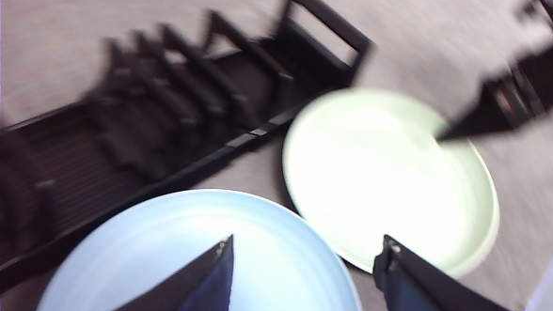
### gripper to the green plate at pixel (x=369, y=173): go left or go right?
Right

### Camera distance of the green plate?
Approx. 41.7 cm

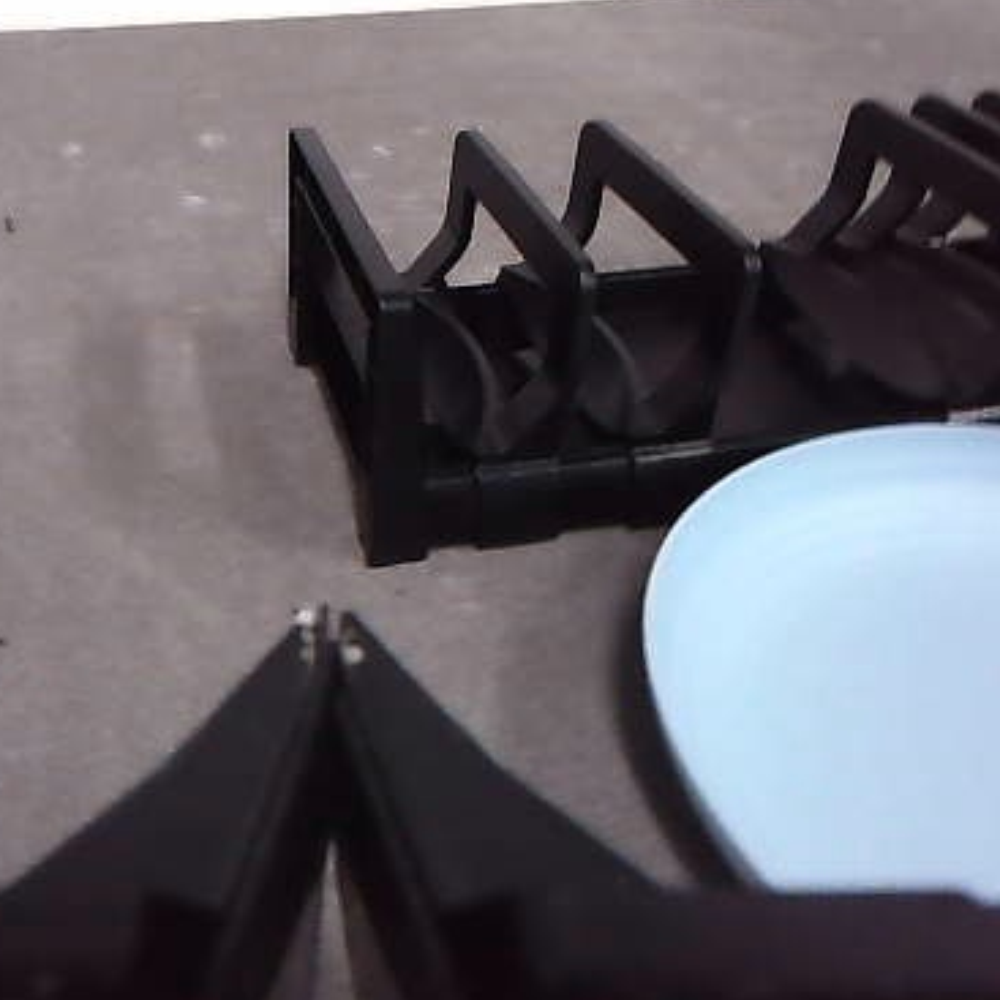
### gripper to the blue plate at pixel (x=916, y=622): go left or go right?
Right

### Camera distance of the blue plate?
Approx. 30.8 cm

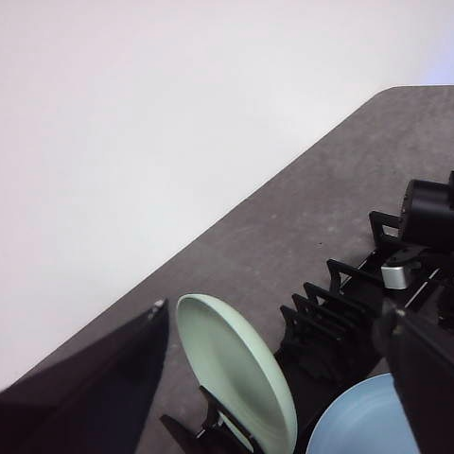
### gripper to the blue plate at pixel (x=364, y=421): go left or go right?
Right

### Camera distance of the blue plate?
Approx. 47.7 cm

